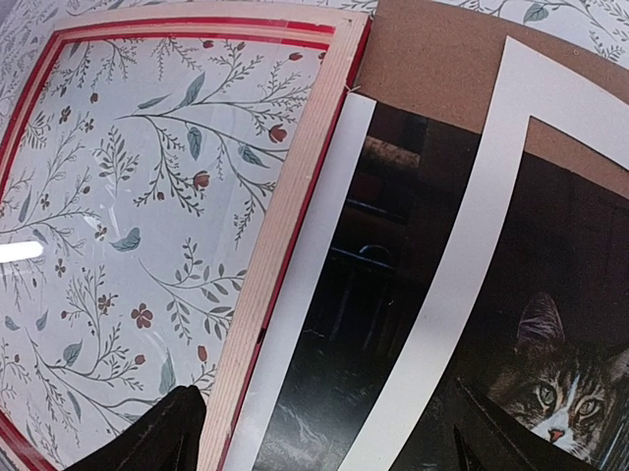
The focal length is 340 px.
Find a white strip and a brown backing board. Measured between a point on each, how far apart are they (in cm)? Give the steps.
White strip: pixel (309, 255), depth ≈ 16.7 cm
Brown backing board: pixel (433, 53), depth ≈ 17.1 cm
Difference across the image ≈ 13.9 cm
Depth difference = 17.1 − 16.7 = 0.4 cm
Total distance = √(difference across the image² + depth difference²) = √(13.9² + 0.4²) = 13.9 cm
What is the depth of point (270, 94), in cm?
19.0
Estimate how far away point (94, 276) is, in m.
0.198
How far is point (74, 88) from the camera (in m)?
0.229
